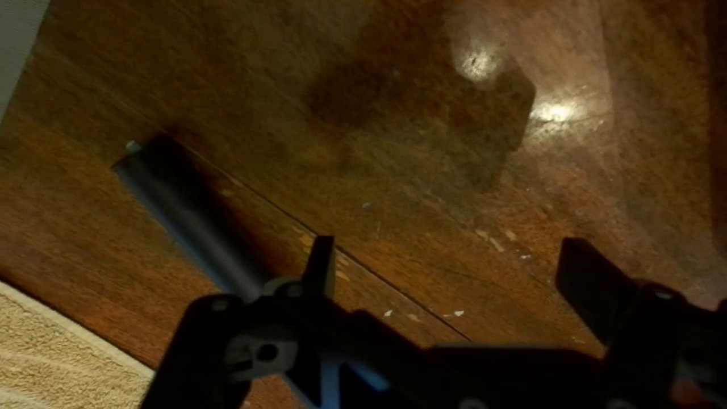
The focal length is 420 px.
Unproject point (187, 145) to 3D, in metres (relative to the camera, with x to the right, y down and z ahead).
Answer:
(-0.080, -0.027, 0.186)

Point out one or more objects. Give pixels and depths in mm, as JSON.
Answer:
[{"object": "brown table", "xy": [397, 170], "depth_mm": 190}, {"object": "black rod", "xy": [189, 225], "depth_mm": 186}]

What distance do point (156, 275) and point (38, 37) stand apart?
12.1 cm

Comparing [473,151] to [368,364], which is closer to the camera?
[368,364]

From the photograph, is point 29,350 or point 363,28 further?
point 29,350

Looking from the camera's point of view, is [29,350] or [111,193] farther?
[29,350]

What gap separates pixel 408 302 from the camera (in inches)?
9.14

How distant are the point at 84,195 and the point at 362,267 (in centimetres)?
14.0

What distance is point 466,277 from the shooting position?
0.727 ft

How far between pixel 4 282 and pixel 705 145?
0.353m

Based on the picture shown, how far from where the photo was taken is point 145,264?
22.2 cm

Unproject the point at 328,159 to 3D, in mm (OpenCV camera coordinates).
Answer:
(-17, -21, 188)

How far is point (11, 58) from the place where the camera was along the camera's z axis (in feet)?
0.553

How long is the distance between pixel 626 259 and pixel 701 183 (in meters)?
0.048

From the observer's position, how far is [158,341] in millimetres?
252

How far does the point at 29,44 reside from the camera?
165 mm

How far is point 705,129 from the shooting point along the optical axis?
177mm

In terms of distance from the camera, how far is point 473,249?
0.696ft
